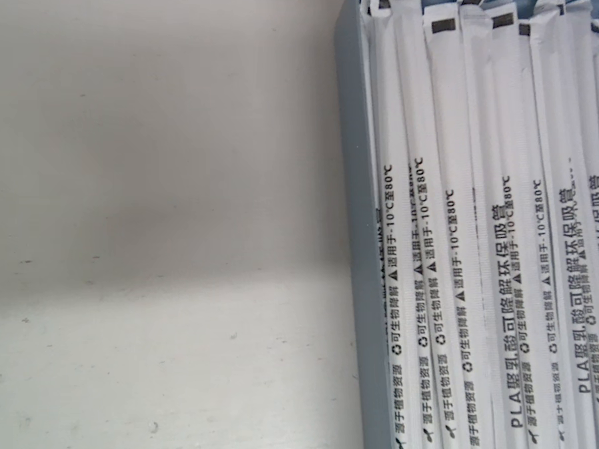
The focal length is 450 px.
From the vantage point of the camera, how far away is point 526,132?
22.1cm

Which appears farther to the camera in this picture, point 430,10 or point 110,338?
point 430,10

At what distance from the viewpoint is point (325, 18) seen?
202 millimetres

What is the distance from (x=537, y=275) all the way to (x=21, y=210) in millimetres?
227

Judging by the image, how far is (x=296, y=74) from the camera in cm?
19.7

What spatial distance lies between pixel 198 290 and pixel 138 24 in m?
0.105

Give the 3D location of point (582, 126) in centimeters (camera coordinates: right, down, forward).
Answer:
(13.8, -4.5, 23.1)

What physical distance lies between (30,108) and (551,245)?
9.36 inches

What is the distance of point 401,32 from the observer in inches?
7.99

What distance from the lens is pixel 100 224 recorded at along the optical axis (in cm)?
17.3

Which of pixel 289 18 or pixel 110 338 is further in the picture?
pixel 289 18

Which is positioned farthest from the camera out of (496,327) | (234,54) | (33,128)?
(496,327)

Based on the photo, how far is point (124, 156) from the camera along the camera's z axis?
0.177m

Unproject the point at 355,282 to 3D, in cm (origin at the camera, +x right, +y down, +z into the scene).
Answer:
(2.3, 2.4, 19.7)

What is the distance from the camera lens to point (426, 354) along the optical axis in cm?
20.2

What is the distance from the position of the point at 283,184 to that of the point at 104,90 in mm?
81

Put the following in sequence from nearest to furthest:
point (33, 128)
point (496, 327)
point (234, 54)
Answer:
point (33, 128)
point (234, 54)
point (496, 327)

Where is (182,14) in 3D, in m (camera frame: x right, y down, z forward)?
(-0.050, -0.082, 0.185)

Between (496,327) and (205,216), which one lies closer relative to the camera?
(205,216)

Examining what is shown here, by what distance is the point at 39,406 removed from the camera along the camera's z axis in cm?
16.5

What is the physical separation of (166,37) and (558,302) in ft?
0.700

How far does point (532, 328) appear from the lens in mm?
217
